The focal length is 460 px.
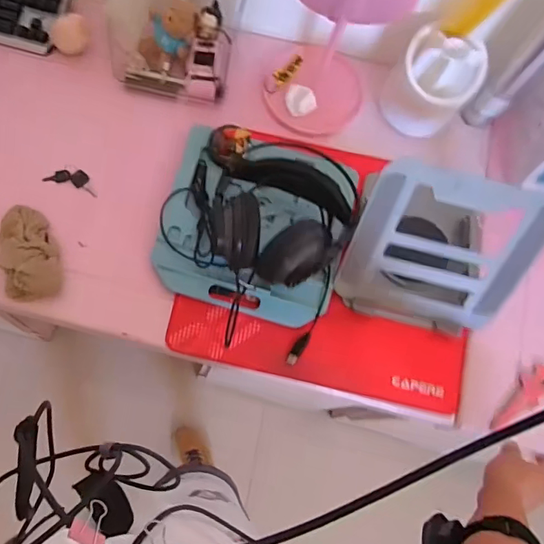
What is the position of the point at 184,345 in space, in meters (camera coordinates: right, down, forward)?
(-0.131, 0.111, 0.664)

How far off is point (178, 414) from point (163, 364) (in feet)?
0.521

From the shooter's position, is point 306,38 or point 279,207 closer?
point 279,207

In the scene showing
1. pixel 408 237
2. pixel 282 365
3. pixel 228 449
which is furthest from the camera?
pixel 228 449

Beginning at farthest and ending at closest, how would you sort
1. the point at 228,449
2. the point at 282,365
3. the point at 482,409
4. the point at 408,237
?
the point at 228,449
the point at 408,237
the point at 482,409
the point at 282,365

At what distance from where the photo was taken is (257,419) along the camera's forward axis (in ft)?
4.637

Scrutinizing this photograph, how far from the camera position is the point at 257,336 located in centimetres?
69.2

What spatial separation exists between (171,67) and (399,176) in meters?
0.426

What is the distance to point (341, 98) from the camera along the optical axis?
0.831m

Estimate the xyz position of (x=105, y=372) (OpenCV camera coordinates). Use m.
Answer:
(-0.531, 0.321, 1.373)

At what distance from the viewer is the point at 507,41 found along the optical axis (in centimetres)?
77.8

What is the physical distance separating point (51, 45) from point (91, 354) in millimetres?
898

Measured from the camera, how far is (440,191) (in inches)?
25.86

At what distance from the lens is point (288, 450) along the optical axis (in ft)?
4.366

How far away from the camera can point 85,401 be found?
1.375m

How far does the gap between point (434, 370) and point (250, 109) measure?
0.514 meters

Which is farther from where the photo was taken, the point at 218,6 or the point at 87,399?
the point at 87,399

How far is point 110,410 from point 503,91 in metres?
1.247

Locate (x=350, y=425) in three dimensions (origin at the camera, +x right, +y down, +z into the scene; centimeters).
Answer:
(21.1, 43.3, 130.8)

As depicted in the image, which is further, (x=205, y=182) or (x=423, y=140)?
(x=423, y=140)

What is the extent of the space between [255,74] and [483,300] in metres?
0.506

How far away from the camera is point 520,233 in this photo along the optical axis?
68.5 cm

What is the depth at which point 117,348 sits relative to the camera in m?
1.376
